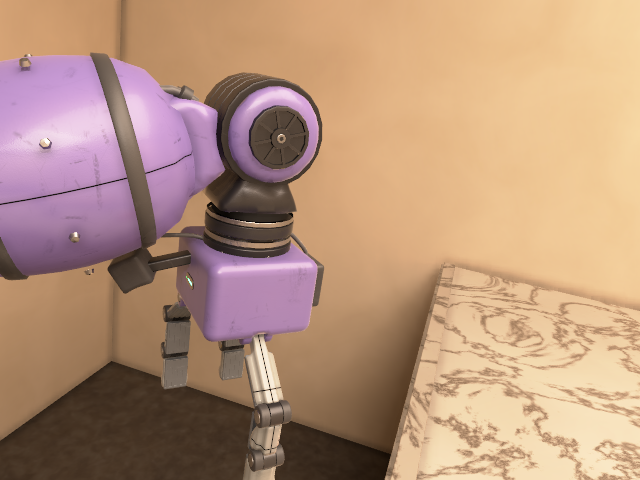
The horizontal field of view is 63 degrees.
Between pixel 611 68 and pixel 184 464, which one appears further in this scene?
pixel 184 464

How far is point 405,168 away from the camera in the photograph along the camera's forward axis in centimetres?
166.6

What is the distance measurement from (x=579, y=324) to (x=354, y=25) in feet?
3.52

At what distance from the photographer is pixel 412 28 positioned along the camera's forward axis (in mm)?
1552

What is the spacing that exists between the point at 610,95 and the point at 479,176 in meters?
0.41

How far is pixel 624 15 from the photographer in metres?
1.39

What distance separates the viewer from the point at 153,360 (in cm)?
218.3

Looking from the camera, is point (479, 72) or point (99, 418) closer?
point (479, 72)

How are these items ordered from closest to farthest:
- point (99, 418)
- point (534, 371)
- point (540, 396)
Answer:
1. point (540, 396)
2. point (534, 371)
3. point (99, 418)

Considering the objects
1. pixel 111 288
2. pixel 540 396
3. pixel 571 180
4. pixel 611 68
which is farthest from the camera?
pixel 111 288

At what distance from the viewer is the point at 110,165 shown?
0.886 feet

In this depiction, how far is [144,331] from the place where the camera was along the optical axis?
2.16 m

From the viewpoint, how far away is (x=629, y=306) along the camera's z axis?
5.173 feet

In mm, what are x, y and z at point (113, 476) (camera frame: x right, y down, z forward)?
(-659, 755, 1670)

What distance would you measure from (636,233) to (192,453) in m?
1.59

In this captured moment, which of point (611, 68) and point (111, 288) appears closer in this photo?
point (611, 68)

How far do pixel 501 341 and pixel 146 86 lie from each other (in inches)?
43.60

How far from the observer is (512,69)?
4.928 feet

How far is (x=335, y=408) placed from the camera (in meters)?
1.98

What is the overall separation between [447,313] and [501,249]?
0.44m

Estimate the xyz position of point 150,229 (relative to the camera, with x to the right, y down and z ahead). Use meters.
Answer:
(-0.098, -0.006, 0.302)

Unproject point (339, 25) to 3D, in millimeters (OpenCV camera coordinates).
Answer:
(60, -660, 1611)

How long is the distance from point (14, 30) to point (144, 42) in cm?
46.0
